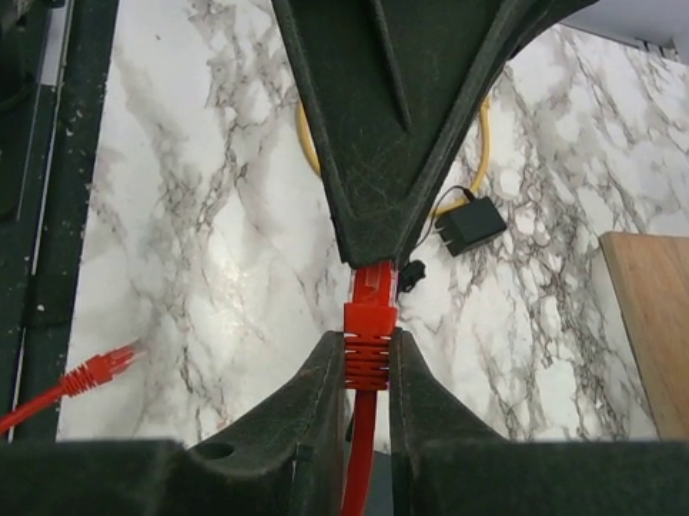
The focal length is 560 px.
| the small black switch at [470, 225] overall length | 54 mm. |
| the small black switch at [470, 225] width (real) | 34 mm. |
